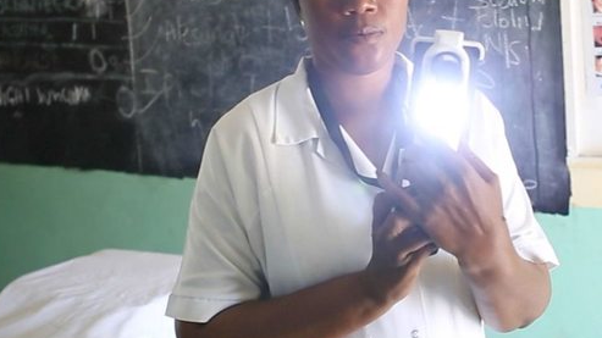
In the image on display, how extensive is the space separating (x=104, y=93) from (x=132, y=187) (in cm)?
37

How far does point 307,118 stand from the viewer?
3.69 feet

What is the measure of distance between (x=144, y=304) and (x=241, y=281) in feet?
3.43

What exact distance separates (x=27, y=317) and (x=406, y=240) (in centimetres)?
138

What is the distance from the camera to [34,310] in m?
2.15

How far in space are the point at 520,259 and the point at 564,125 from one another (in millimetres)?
1367

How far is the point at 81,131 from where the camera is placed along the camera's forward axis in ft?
11.2

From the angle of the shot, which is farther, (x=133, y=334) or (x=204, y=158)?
(x=133, y=334)

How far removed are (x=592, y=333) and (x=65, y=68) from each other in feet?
7.05

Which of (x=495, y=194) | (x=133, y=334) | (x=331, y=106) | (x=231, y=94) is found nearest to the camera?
(x=495, y=194)

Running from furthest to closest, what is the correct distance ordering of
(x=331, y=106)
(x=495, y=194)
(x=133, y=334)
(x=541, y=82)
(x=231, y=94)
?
(x=231, y=94)
(x=541, y=82)
(x=133, y=334)
(x=331, y=106)
(x=495, y=194)

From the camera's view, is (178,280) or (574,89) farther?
(574,89)

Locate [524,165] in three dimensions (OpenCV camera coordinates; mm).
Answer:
(621, -10, 2446)

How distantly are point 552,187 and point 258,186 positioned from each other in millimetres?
1513

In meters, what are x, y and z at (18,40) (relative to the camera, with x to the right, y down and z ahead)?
(-1.14, -0.52, 3.53)

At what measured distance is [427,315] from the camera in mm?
1086

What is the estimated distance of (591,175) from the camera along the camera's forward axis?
91.7 inches

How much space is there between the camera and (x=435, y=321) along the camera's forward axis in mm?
1087

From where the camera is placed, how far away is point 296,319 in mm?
1038

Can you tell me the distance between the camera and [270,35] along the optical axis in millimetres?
2839

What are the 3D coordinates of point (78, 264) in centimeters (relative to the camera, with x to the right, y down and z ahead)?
(-62, 26, 245)

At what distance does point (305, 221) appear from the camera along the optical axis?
3.54 ft
